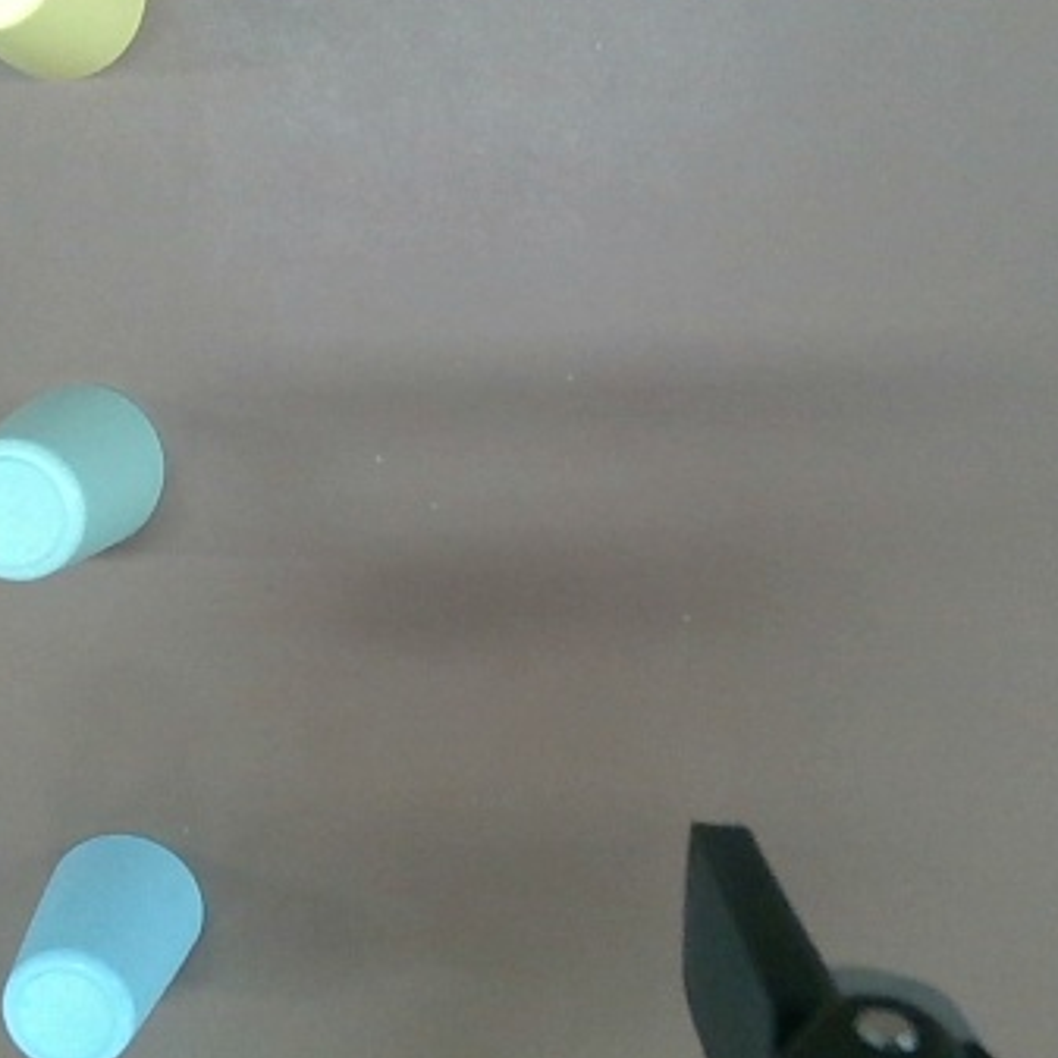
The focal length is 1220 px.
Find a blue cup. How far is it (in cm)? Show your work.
Location: (117, 921)
Opposite edges: (35, 917), (163, 991)
Size in pixels = sqrt((163 - 35)**2 + (991 - 917)**2) = 148 px
Real size ~ 6.4 cm
Distance from the camera = focal length * real size / size in pixels = 1220 * 6.4 / 148 = 52.8 cm
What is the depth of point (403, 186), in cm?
52.1
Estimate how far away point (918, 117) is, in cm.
50.6
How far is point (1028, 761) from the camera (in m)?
0.551
